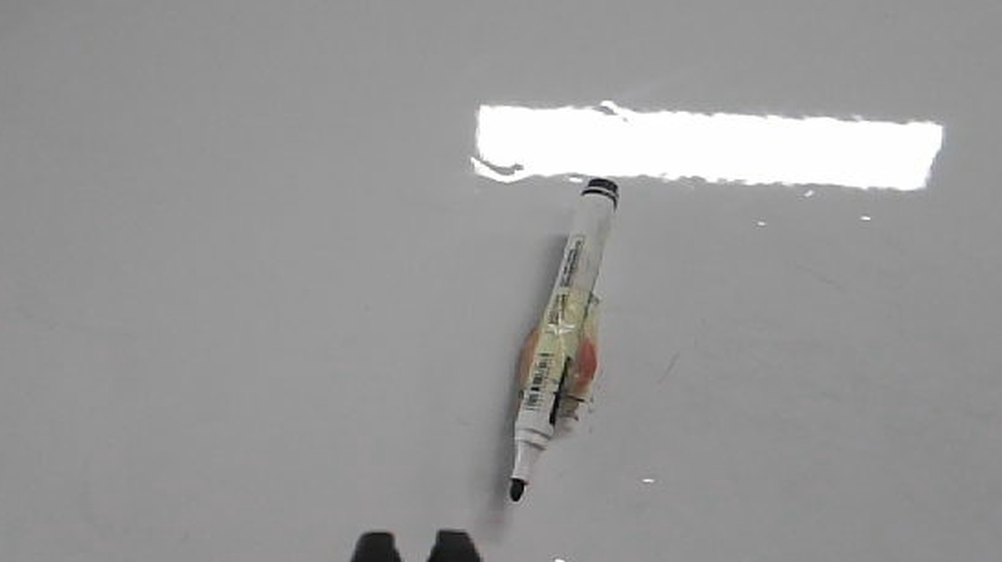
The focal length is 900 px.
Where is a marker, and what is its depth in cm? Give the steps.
Pixel: (561, 343)
Edge pixels: (512, 498), (607, 180)
Span in pixels = sqrt((607 - 512)^2 + (498 - 180)^2) = 332 px
Real span ≈ 13.3 cm
Distance = focal length * real span / span in pixels = 900 * 13.3 / 332 = 36.1 cm
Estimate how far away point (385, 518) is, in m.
0.34
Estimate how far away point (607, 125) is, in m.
0.41
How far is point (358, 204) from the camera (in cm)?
39.0
